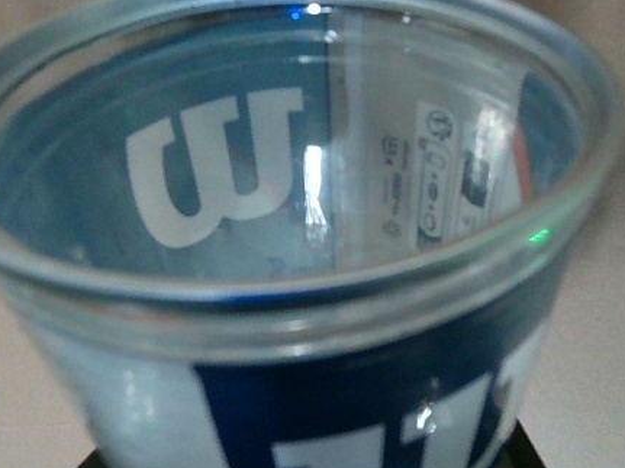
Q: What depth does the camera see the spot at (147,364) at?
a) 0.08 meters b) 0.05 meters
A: a
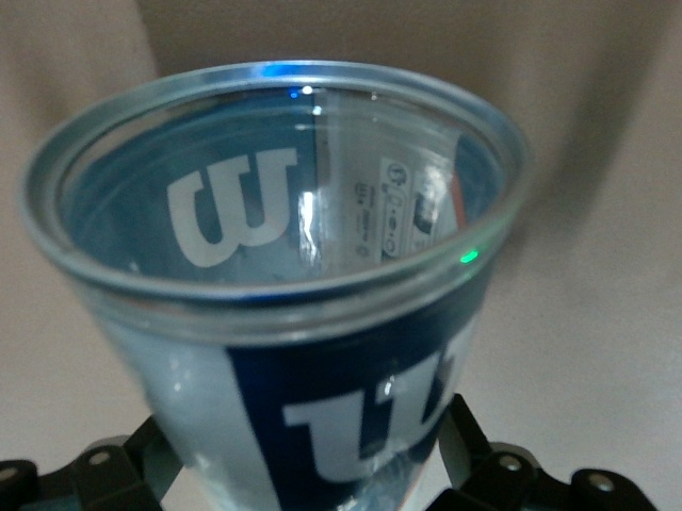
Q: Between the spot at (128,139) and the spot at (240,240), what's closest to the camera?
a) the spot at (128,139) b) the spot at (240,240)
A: a
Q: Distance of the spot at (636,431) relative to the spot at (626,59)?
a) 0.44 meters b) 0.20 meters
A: b
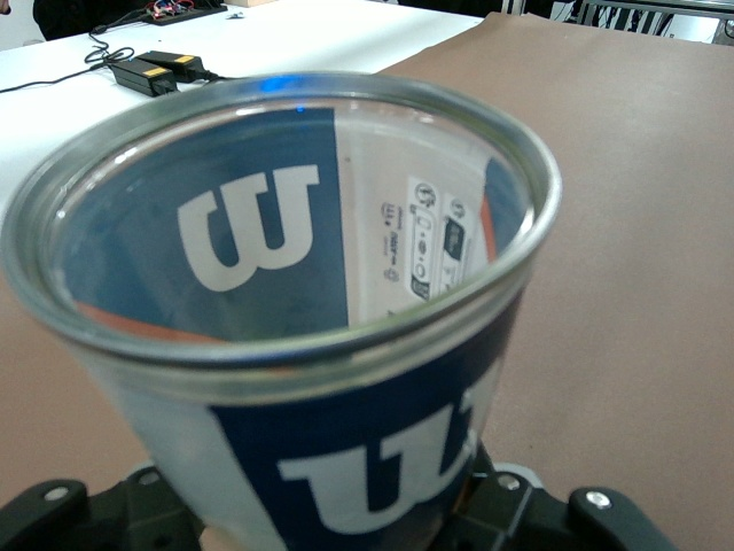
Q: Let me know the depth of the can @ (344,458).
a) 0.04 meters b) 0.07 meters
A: b
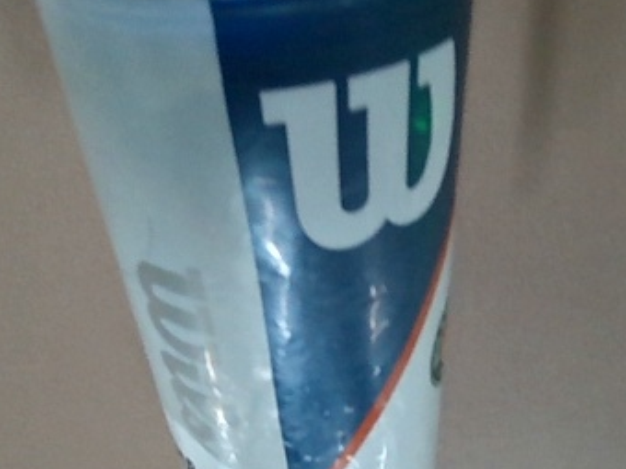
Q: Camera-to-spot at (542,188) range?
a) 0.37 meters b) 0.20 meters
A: b
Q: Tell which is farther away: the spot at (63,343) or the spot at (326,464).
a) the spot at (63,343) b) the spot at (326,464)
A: a
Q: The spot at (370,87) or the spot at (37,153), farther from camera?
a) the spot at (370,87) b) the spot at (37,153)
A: b
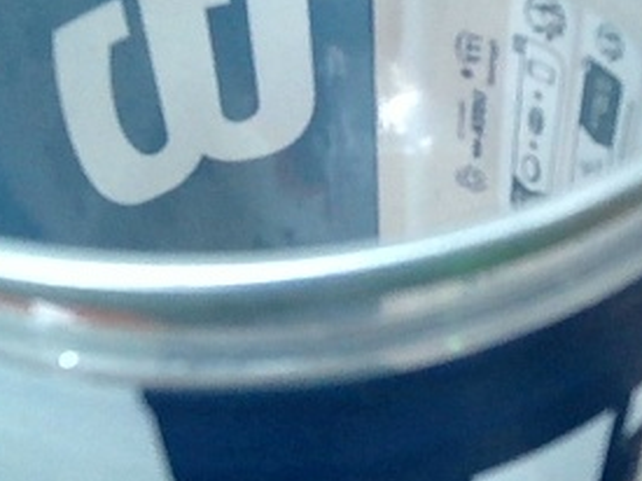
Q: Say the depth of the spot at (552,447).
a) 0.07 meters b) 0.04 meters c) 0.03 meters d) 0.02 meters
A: a
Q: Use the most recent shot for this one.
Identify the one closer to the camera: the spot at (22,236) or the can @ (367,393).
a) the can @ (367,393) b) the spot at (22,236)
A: a
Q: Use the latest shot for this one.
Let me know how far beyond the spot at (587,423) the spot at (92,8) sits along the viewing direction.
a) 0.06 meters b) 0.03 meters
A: a
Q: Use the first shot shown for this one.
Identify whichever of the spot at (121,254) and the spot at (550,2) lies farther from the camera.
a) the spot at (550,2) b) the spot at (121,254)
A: b
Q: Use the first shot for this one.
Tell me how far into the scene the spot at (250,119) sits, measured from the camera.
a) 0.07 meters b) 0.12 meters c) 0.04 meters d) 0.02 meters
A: b
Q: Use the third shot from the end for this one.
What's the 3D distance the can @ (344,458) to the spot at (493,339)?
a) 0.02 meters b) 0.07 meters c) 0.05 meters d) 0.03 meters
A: d
